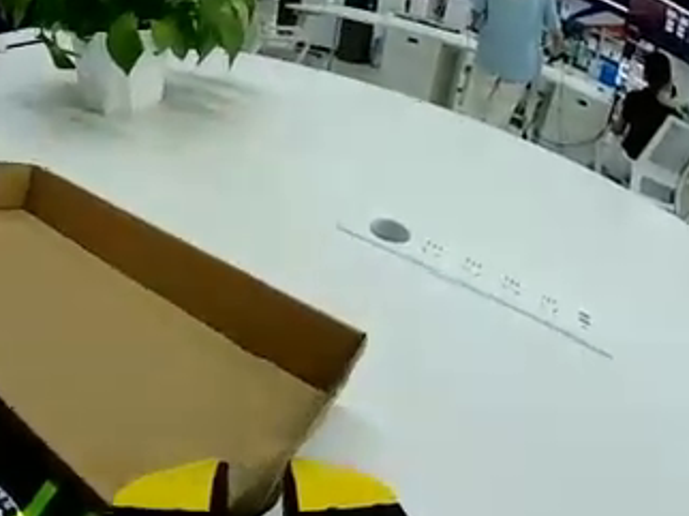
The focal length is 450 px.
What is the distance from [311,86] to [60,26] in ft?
1.615

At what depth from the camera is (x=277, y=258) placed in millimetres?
364

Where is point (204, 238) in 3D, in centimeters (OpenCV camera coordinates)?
(-11.7, -1.7, 36.6)

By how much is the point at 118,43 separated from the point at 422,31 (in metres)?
2.804

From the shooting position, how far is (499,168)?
0.674 m

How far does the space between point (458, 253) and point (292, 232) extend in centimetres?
16.3

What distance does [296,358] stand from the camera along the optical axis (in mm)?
247

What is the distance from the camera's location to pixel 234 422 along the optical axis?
18.1 centimetres

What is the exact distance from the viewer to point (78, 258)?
269 millimetres

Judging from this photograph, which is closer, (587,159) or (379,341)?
(379,341)

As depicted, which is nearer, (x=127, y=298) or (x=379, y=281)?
(x=127, y=298)

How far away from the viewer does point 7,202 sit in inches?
11.26

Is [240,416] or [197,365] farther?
[197,365]

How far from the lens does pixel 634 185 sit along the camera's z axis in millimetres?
1984

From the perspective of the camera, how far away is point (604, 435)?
278 mm

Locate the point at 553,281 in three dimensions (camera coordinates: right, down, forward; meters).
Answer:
(0.217, 0.023, 0.431)

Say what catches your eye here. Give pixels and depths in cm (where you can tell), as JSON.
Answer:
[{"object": "cable hatch", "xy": [390, 234]}, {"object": "white table", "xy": [593, 422], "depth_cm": 28.7}, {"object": "potted green plant", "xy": [127, 3], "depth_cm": 44.8}]

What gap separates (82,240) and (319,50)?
15.490 feet
